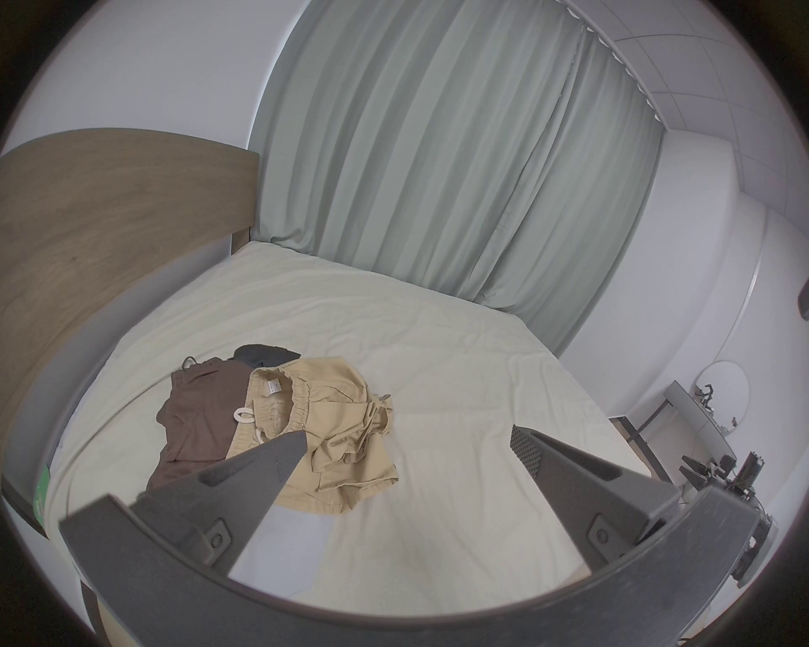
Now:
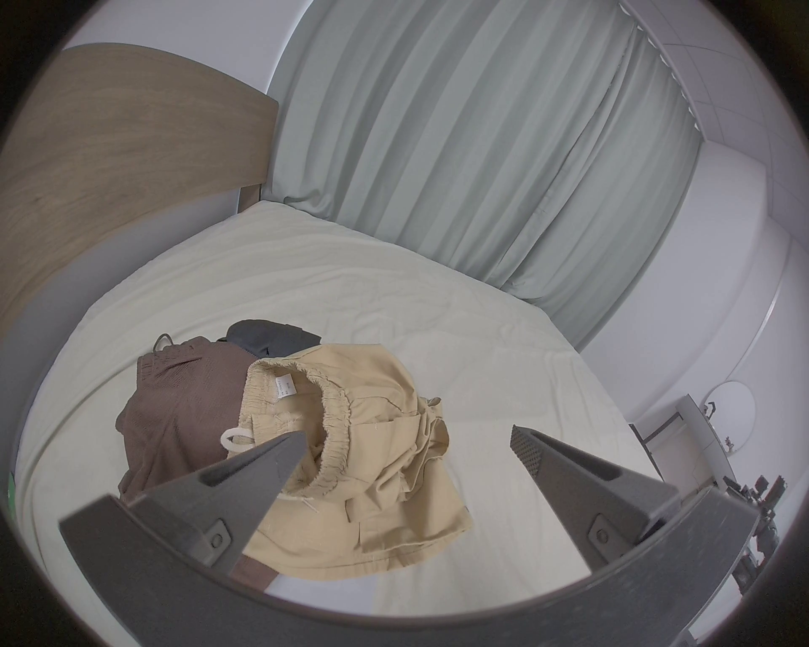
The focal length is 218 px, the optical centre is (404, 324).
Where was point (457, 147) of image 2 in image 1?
[418, 180]
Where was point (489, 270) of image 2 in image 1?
[461, 285]
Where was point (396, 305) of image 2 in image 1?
[364, 326]
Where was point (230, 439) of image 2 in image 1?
[240, 414]
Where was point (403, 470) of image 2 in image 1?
[353, 440]
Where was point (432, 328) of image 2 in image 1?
[394, 342]
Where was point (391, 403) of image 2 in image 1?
[341, 392]
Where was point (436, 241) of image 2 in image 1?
[408, 264]
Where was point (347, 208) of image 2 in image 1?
[326, 242]
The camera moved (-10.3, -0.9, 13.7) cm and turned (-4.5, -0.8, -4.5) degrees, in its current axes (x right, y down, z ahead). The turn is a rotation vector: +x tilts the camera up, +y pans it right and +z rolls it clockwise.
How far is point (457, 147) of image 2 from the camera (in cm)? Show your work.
Match in image 1: (418, 180)
Lens distortion: too large to triangulate
Depth ≈ 85.7 cm
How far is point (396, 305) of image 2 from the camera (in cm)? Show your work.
Match in image 1: (364, 326)
Lens distortion: small
Without the rotation = (364, 326) rotated by (4.5, 0.8, 4.5) degrees = (368, 306)
Disparity in x = 368 − 396 = -28 px
Pixels from centre = 368 − 404 = -36 px
Depth = (focal length × move right − pixels from centre × move ahead) ÷ disparity = (218 × (-10.3) − (-36) × 13.7) ÷ (-28) = (-2245.4 − (-493.2)) ÷ (-28) = -1752.2 ÷ (-28) = 62.6 cm
